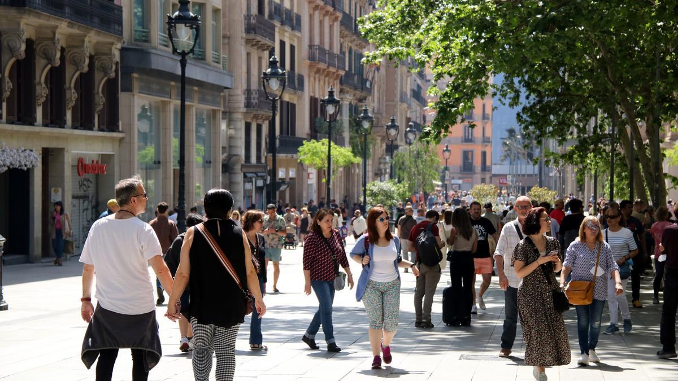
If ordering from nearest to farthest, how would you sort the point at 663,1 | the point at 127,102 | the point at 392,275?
the point at 392,275, the point at 663,1, the point at 127,102

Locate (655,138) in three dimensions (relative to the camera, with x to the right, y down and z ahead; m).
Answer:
(7.56, -1.26, 26.33)

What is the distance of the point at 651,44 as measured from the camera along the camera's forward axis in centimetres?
2369

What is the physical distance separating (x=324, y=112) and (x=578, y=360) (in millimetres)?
29292

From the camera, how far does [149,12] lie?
34656mm

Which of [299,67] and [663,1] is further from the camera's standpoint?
[299,67]

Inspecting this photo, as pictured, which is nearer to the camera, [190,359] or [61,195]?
[190,359]

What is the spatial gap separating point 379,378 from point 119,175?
24197 millimetres

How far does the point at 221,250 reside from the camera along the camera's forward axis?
8.08 metres

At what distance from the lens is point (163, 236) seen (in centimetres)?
1680

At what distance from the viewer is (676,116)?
2883 centimetres

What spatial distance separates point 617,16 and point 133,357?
45.0 ft

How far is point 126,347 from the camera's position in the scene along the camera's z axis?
777cm

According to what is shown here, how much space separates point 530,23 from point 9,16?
13.7 metres

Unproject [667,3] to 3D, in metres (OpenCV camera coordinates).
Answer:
(5.41, -3.09, 18.14)

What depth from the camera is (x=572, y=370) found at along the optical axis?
36.6ft

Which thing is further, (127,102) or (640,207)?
(127,102)

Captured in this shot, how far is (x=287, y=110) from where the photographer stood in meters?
56.5

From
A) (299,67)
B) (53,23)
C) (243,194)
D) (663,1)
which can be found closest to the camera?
(663,1)

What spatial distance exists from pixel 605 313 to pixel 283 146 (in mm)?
39228

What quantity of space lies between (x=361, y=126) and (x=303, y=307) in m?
24.8

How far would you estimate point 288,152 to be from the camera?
5638 centimetres

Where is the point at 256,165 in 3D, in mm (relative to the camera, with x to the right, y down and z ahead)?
(-3728, -1127, 49938)
